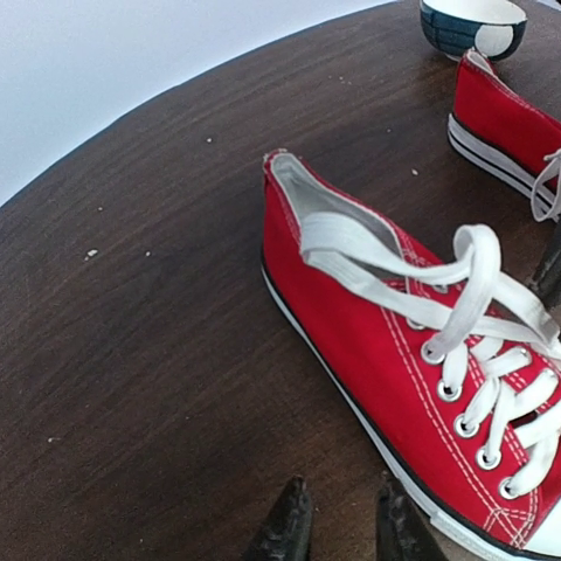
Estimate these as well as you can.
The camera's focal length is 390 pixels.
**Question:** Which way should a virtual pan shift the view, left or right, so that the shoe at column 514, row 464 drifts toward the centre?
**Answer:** right

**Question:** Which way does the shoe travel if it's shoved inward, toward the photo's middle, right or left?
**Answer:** left

